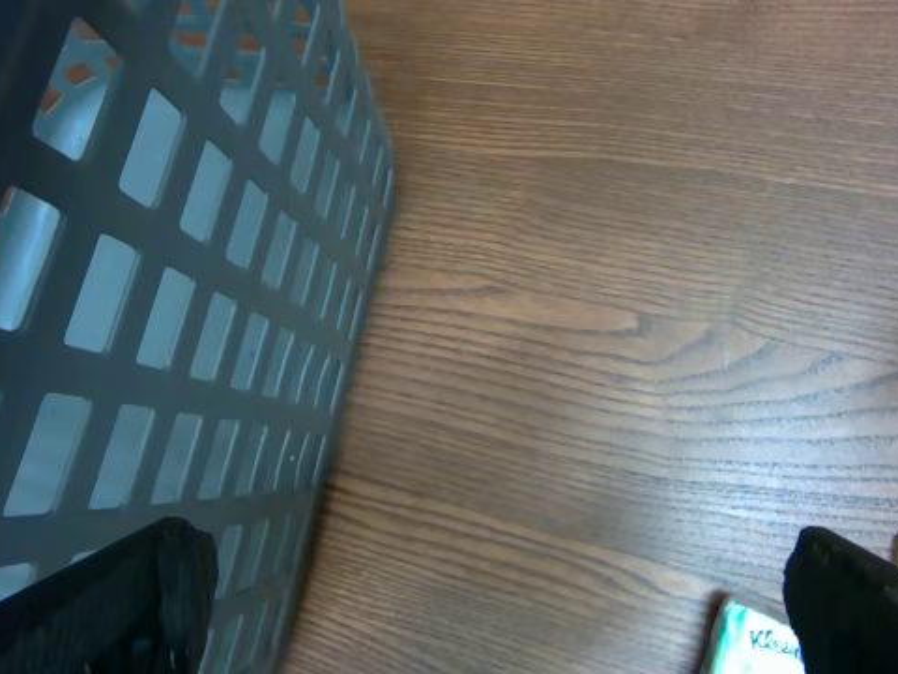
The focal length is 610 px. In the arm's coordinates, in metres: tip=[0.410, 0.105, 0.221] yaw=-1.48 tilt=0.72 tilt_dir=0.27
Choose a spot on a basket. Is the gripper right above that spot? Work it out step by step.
Basket: at (137, 281)
Where the gripper would land: (557, 514)
Offset right in the image ≈ -0.096 m
Offset up in the image ≈ 0.061 m
Image right, in the arm's axes = (cos(yaw), sin(yaw)) = (cos(-1.48), sin(-1.48)) = (0.091, -0.996)
Image up, in the arm's axes = (-sin(yaw), cos(yaw)) = (0.996, 0.091)
Move = offset right × image right + offset up × image up = -0.096 × (0.091, -0.996) + 0.061 × (0.996, 0.091) = (0.052, 0.101) m
Target = tip + move = (0.410, 0.105) + (0.052, 0.101) = (0.462, 0.206) m
Distance to move = √(0.052² + 0.101²) = 0.114 m
Lined up (within 0.02 m)? 0.114 ≥ 0.02, so no
